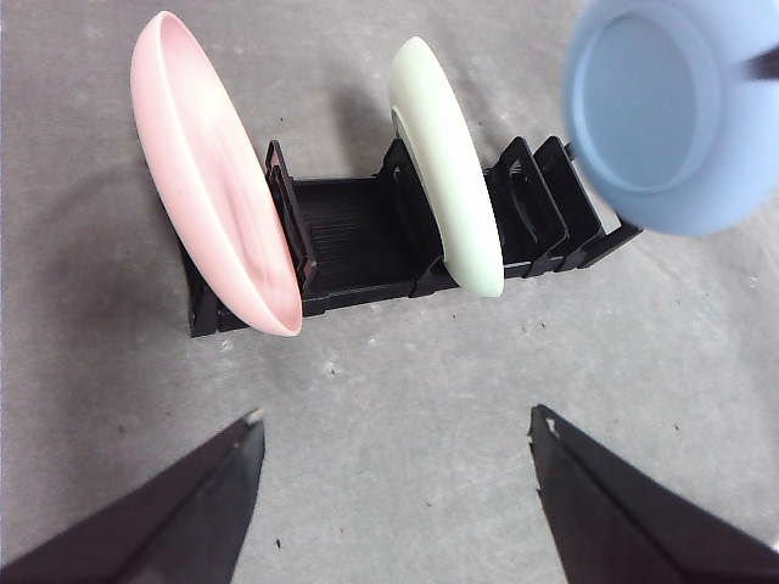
lateral/vertical alignment correction for the blue plate seen at (670, 116)
(a) 0.179m left, 0.052m down
(b) 0.179m left, 0.052m up
(c) 0.179m right, 0.052m down
(d) 0.179m right, 0.052m up
Answer: d
Robot, is the rack seen at (366, 232) under 0.3m from your finger tips?
(a) No
(b) Yes
Answer: a
If the hand keeps moving straight where it points, how far until the fingertips are level with the blue plate seen at (670, 116)?
(a) 0.281m
(b) 0.394m
(c) 0.143m
(d) 0.200m
Answer: a
